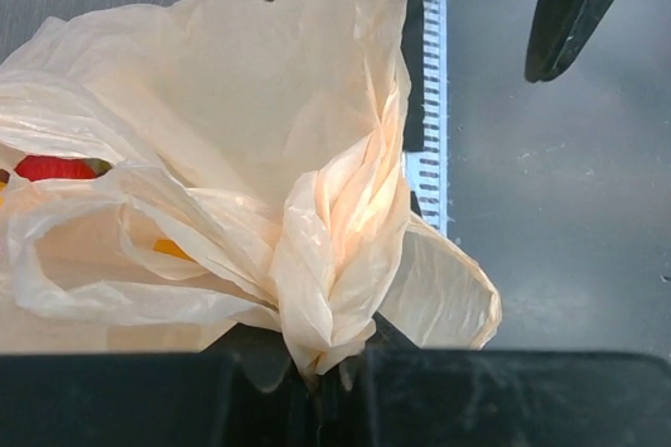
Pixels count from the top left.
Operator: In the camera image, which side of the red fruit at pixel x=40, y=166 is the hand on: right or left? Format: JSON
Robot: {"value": "right"}
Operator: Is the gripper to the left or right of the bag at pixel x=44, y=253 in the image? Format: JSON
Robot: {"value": "right"}
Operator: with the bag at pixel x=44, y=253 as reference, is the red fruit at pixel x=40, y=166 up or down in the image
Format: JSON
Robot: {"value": "up"}
